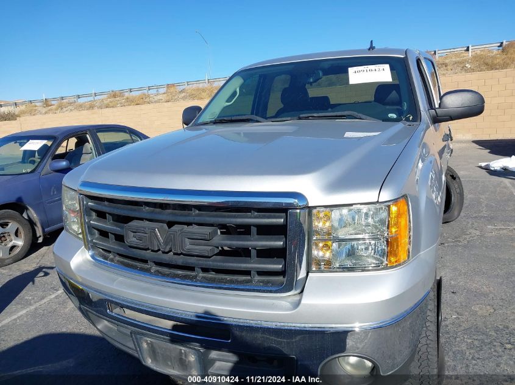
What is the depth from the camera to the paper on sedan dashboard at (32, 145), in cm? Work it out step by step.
Edge pixels: (20, 149), (47, 140)
Actual size across the view: about 39.8 cm
Size in the image = sqrt((47 - 20)^2 + (149 - 140)^2) = 28 px
Focal length: about 400 px
Depth = focal length * actual size / size in the image = 400 * 39.8 / 28 = 568.6 cm
